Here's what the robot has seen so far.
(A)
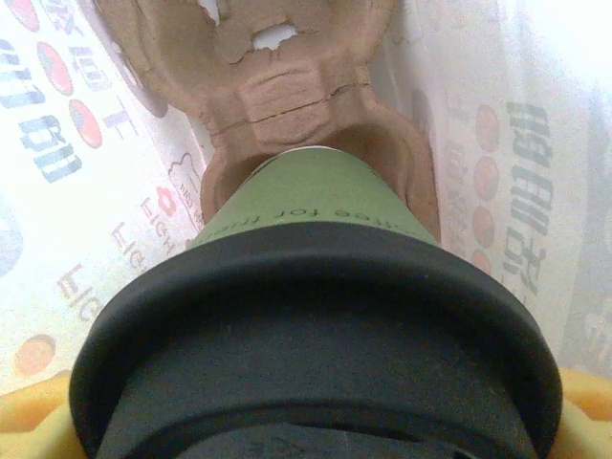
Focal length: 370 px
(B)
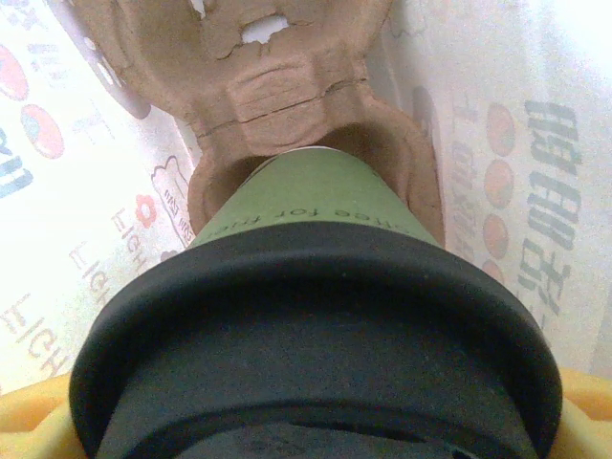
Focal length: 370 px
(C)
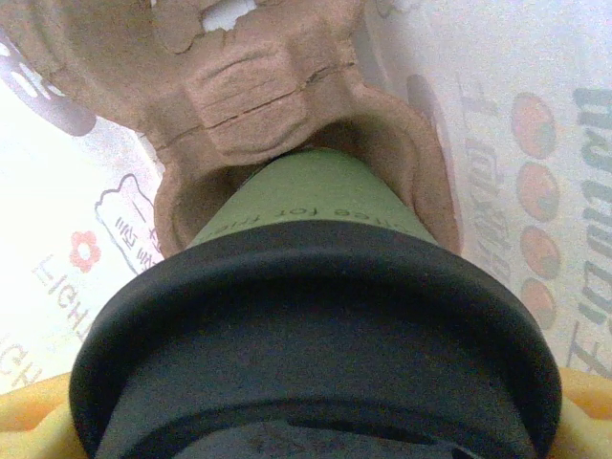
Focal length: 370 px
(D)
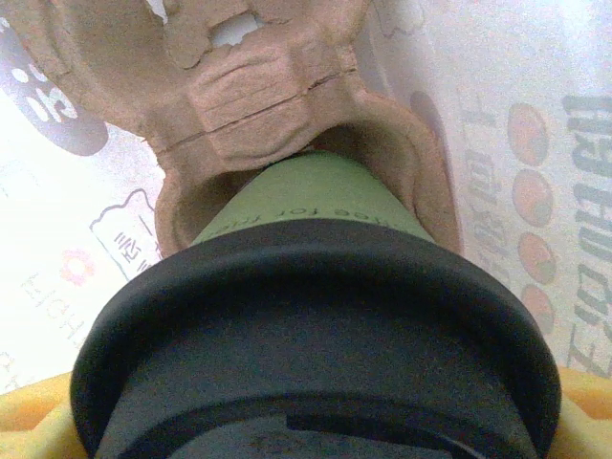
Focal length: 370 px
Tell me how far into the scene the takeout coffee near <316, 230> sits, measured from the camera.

5.5 cm

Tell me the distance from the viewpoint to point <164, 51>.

13.1 cm

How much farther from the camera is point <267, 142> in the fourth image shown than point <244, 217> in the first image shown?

5.1 cm

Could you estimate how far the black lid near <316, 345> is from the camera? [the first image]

4.9 cm

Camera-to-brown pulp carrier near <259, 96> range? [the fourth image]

11.9 cm

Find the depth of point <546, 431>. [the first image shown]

6.4 cm

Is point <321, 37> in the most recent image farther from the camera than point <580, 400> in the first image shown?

yes

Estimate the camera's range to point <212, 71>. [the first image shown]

17.5 cm

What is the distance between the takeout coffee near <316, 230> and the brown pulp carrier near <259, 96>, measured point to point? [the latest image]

7.9 cm

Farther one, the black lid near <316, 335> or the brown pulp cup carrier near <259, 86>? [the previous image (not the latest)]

the brown pulp cup carrier

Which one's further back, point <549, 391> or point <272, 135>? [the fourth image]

point <272, 135>

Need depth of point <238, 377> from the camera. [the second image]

4.8 cm

